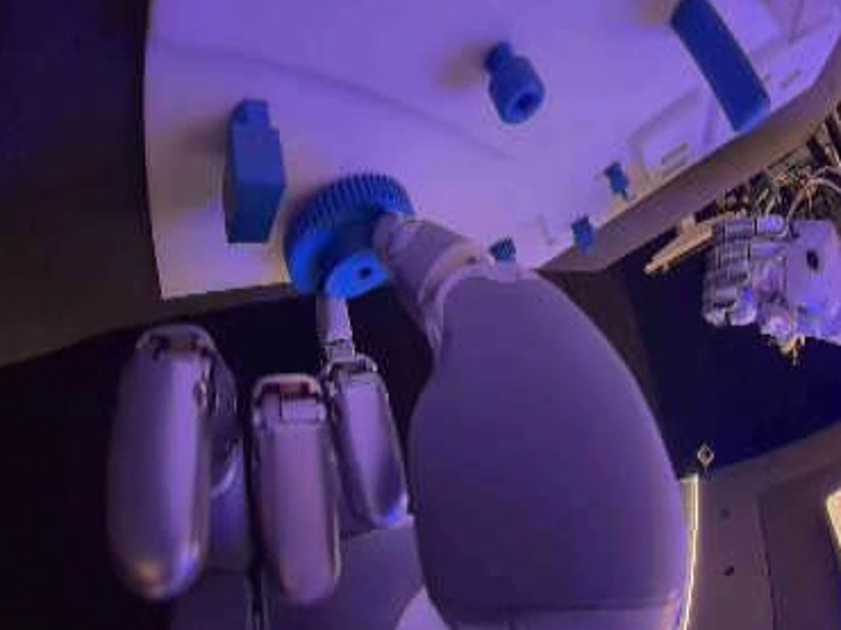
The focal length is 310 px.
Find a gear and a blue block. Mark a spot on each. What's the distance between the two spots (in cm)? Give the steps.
Gear: pixel (346, 233), depth ≈ 11.2 cm
Blue block: pixel (255, 169), depth ≈ 5.9 cm
Gap across the image ≈ 1.0 cm
Depth gap = 11.2 − 5.9 = 5.3 cm
Total distance = √(gap across the image² + depth gap²) = √(1.0² + 5.3²) = 5.4 cm
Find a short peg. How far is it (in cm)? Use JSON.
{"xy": [514, 80], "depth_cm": 6.0}
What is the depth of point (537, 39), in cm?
6.3
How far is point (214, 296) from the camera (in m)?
0.14
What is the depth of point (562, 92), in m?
0.09
